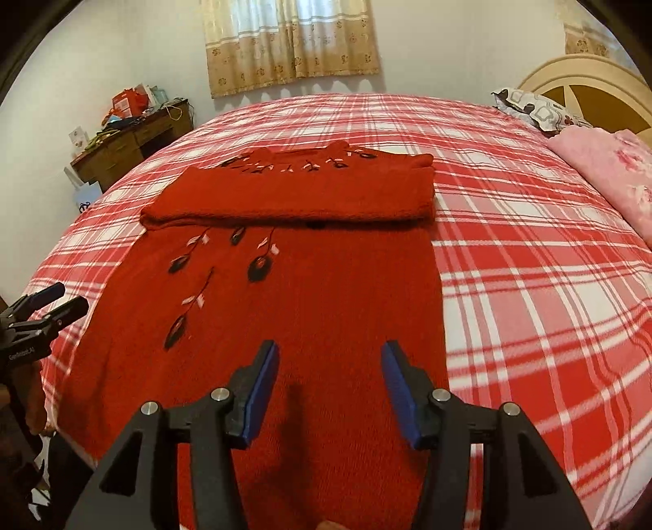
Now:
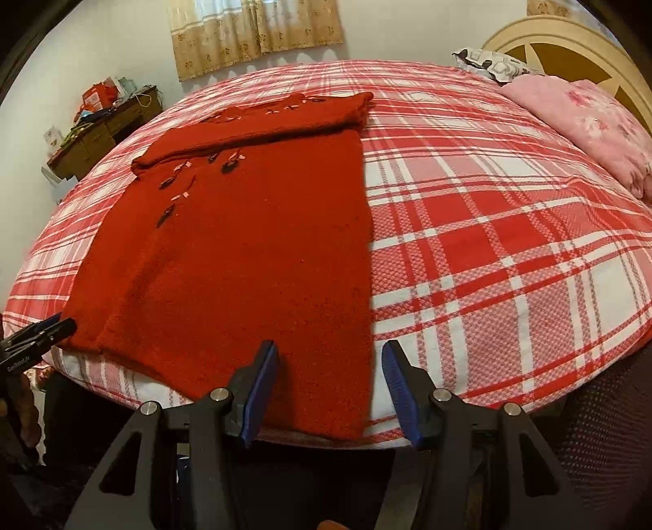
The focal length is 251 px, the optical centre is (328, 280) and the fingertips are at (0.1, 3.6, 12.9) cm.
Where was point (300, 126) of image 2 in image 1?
[354, 214]
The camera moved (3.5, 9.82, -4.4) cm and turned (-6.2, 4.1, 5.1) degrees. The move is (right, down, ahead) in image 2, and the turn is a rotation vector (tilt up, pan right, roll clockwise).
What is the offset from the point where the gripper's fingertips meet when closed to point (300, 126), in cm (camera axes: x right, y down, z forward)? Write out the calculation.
Same point in image 1: (354, 214)
Lens distortion: too large to triangulate
Estimated depth: about 26.2 cm
Right of the camera: about -3.3 cm
Down from the camera: about -18.6 cm
From the fingertips = (right, down, depth) - fingertips = (-3.3, -18.6, 26.2) - (0.1, 3.6, 12.9) = (-3.4, -22.2, 13.3) cm
Would closing now pinch that exact spot? no
